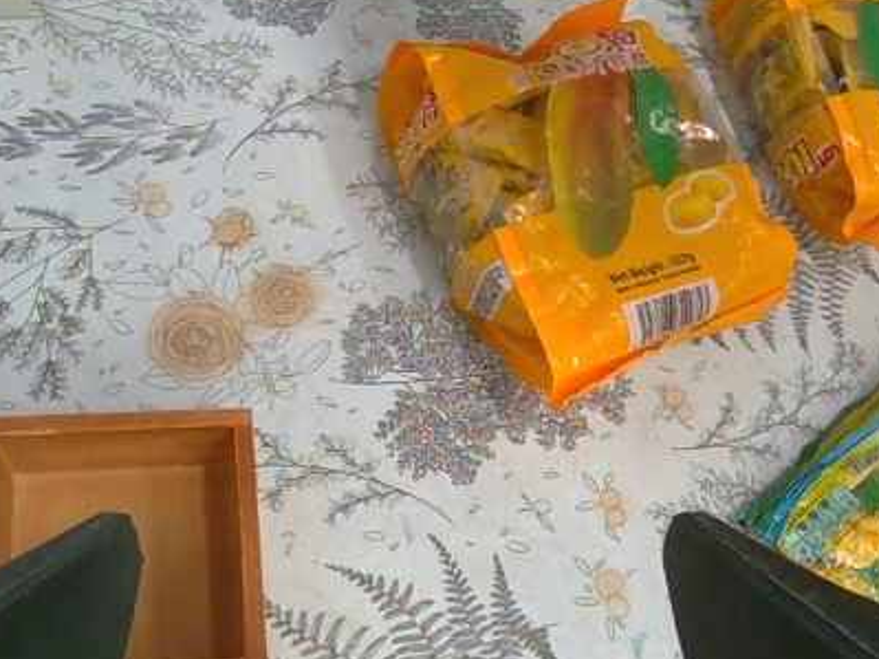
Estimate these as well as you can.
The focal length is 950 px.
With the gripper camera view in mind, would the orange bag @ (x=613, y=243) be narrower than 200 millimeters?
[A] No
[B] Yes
B

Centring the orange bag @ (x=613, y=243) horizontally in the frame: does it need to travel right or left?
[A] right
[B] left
B

